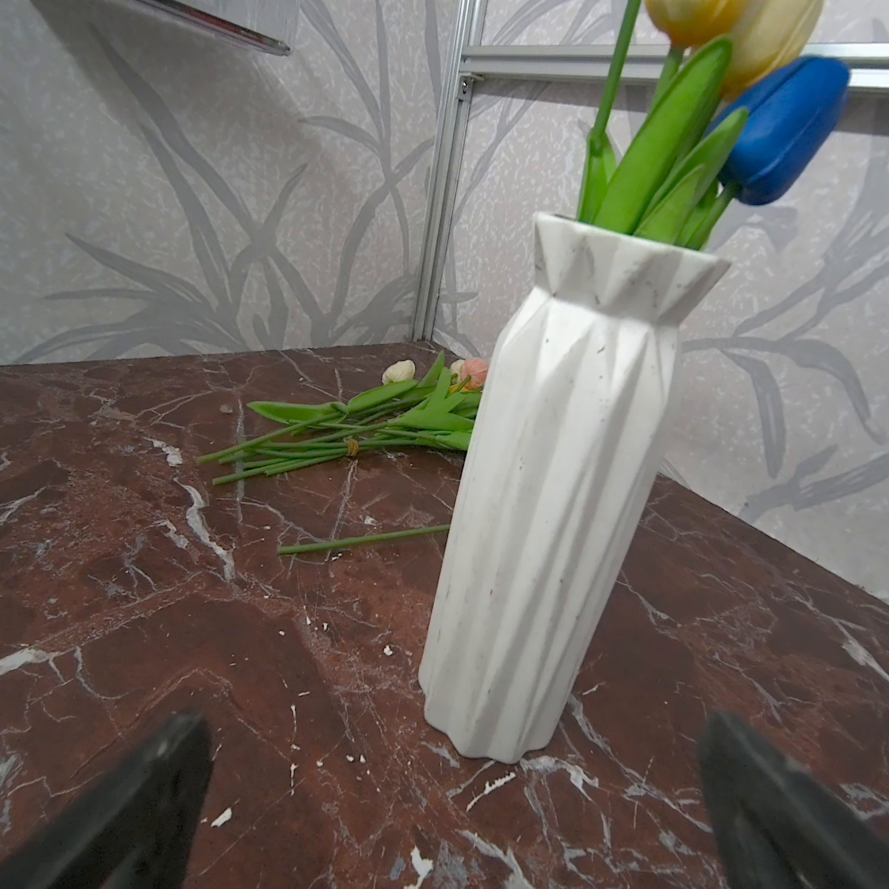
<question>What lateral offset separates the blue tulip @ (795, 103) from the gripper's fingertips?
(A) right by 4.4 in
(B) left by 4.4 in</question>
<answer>(A)</answer>
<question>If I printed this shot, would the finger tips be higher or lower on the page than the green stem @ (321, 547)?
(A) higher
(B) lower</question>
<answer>(B)</answer>
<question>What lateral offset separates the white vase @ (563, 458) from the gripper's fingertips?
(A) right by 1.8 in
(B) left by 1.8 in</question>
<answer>(A)</answer>
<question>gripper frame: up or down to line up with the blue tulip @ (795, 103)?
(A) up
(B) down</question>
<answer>(A)</answer>
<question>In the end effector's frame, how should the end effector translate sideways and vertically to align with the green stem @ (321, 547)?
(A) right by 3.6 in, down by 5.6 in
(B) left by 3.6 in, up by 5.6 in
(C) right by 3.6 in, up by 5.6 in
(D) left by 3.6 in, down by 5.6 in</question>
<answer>(D)</answer>
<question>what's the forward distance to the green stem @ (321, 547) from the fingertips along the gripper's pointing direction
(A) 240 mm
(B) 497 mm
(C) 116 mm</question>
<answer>(A)</answer>
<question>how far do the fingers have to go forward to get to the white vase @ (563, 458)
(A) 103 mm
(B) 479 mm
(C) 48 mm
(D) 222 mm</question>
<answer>(A)</answer>
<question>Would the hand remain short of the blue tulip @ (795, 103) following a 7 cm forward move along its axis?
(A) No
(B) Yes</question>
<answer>(B)</answer>
